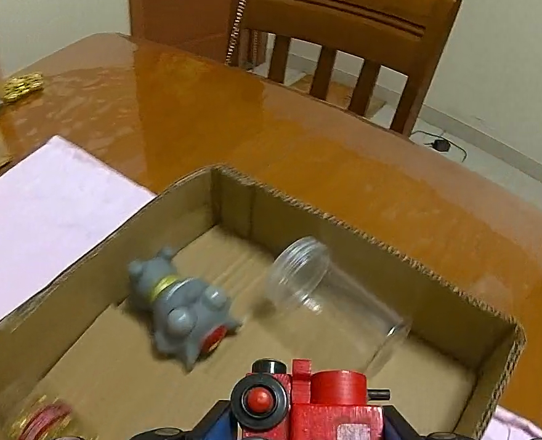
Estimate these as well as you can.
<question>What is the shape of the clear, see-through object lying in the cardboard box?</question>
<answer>Cylindrical</answer>
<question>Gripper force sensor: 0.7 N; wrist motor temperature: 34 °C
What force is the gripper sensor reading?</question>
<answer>0.7 N</answer>
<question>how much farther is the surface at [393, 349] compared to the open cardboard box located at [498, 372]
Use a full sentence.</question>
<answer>The depth of the surface at [393, 349] minus the depth of the open cardboard box located at [498, 372] comes out to 2.0 inches.</answer>
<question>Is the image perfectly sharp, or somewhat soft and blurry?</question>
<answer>Somewhat soft and blurry</answer>
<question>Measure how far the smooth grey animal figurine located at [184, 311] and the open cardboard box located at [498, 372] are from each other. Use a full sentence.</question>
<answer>A straight line from the smooth grey animal figurine located at [184, 311] to the open cardboard box located at [498, 372] would be 7.6 inches long.</answer>
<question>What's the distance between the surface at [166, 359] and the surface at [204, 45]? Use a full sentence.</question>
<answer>distance from the surface at [166, 359] to the surface at [204, 45] is roughly 75.6 inches</answer>
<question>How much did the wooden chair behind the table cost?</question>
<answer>The photo can't show what the chair cost.</answer>
